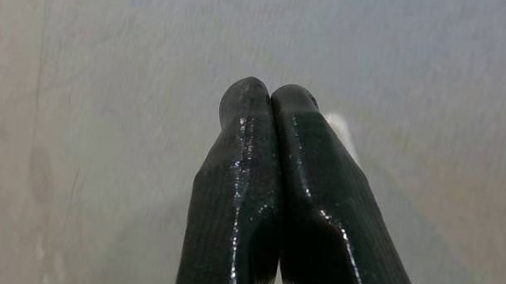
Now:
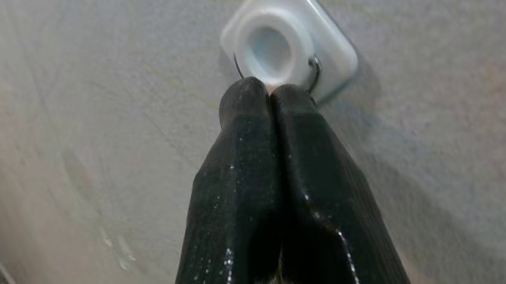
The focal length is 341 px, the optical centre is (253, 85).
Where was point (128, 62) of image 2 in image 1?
[155, 106]
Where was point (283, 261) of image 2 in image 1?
on the gripper
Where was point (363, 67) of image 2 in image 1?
hidden
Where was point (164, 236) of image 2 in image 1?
[113, 272]
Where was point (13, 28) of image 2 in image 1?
[42, 17]
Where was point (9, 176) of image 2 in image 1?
out of view
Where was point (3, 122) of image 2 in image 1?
out of view
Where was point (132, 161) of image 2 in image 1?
[113, 190]
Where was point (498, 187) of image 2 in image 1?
out of view
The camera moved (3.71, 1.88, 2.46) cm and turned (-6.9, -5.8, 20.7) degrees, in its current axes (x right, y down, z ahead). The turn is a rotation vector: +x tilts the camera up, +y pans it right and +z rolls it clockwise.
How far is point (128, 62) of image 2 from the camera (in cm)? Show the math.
In image 1: (155, 106)
Lens distortion: small
With the camera's turn undone = (155, 106) rotated by (6.9, 5.8, -20.7) degrees = (197, 92)
Shift in x = 197 - 128 = 69 px
Pixels from centre = 197 - 253 = -56 px
Depth = (focal length * move right - pixels from centre * move ahead) / shift = (341 * 3.71 - (-56) * 2.46) / 69 = (1265.11 - (-137.76)) / 69 = 1402.87 / 69 = 20.3 cm
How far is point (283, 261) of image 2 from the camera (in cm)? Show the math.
In image 1: it moves with the camera, so can't triangulate
Depth ≈ 6.7 cm
